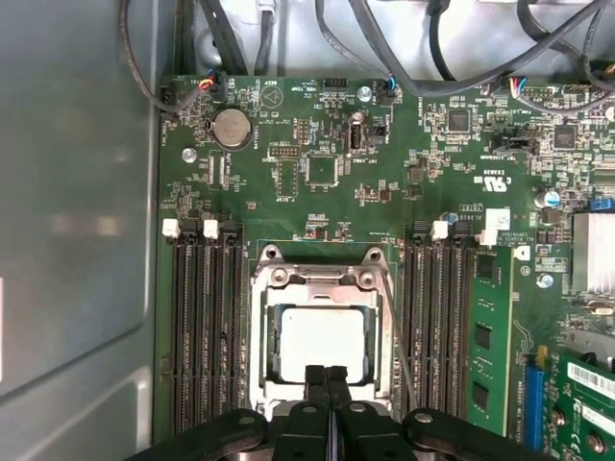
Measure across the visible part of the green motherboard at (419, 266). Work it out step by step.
Actual size ≈ 22.5 cm
Edge pixels: (158, 256), (572, 273)
Size in pixels = √((572 - 158)² + (273 - 256)²) = 414 px
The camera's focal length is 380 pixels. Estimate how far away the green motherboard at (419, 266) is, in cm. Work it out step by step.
Distance from the camera = focal length · actual size / size in pixels = 380 · 22.5 / 414 = 20.7 cm
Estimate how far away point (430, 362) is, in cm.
20.3
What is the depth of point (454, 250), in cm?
20.0
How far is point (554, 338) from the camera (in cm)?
20.5
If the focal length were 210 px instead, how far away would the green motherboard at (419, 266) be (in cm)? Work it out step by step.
Distance from the camera = focal length · actual size / size in pixels = 210 · 22.5 / 414 = 11.4 cm
